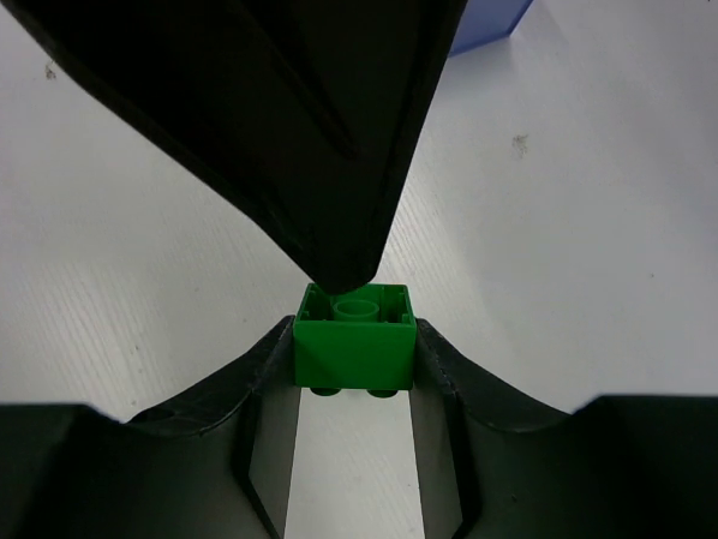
Operator: Depth reading at the point at (x=252, y=292)?
Robot: 32.6 cm
Operator: From where this photo was taken, how far away is the point at (x=265, y=400)?
Robot: 9.4 cm
Operator: Judging from the image, how far is the point at (x=36, y=172) from the point at (x=299, y=187)?
Robot: 32.6 cm
Operator: Estimate the distance that separates the point at (x=118, y=329) and the point at (x=369, y=526).
Robot: 20.9 cm
Operator: From the camera, how far is the point at (x=118, y=329)?
Robot: 31.3 cm
Operator: Is the point at (x=414, y=29) nearer than 5 cm to the camera or not?
Robot: no
Operator: Could you estimate how far the point at (x=299, y=187) is from the camera?
Robot: 8.8 cm
Operator: Measure the point at (x=414, y=29) to the point at (x=252, y=292), straight line.
Robot: 27.3 cm
